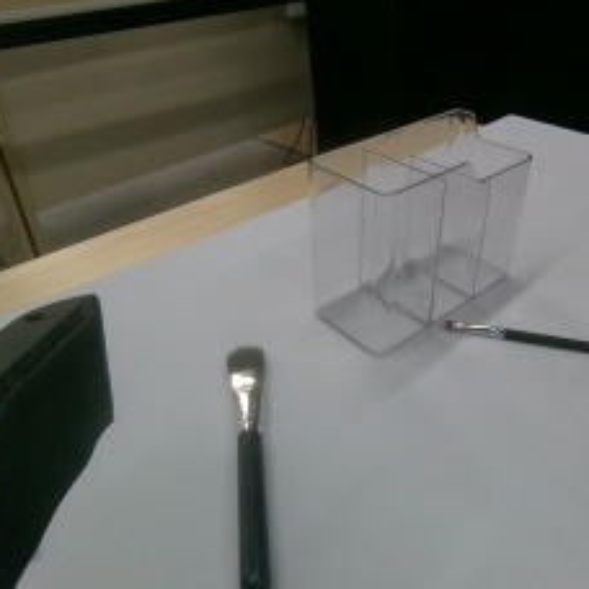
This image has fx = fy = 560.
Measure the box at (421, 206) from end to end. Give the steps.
Actual size ≈ 12.4 cm
Opposite edges: (421, 125), (421, 331)
Size in pixels = 331 - 125 = 206 px
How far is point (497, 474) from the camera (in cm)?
24.7
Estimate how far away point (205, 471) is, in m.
0.25
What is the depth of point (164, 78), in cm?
151.6
